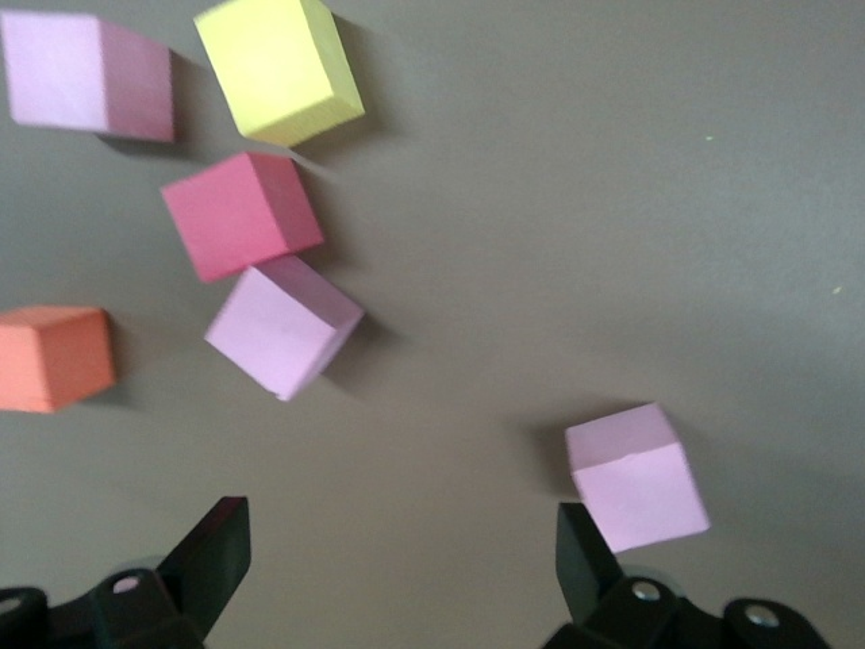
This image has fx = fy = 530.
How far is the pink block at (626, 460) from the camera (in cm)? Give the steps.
True span ≈ 7.9 cm
Opposite edges: (611, 416), (655, 541)
Apparent span = sqrt((655 - 611)^2 + (541 - 416)^2) = 133 px
Depth = focal length * true span / apparent span = 530 * 7.9 / 133 = 31.5 cm
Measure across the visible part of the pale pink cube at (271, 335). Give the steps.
True span ≈ 7.9 cm
Opposite edges: (244, 370), (319, 276)
Apparent span = sqrt((319 - 244)^2 + (370 - 276)^2) = 120 px
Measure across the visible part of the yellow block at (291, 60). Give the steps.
True span ≈ 7.5 cm
Opposite edges: (221, 89), (339, 41)
Apparent span = sqrt((339 - 221)^2 + (89 - 41)^2) = 127 px
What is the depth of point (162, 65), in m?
0.343
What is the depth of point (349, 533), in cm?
41.5
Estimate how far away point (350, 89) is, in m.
0.312
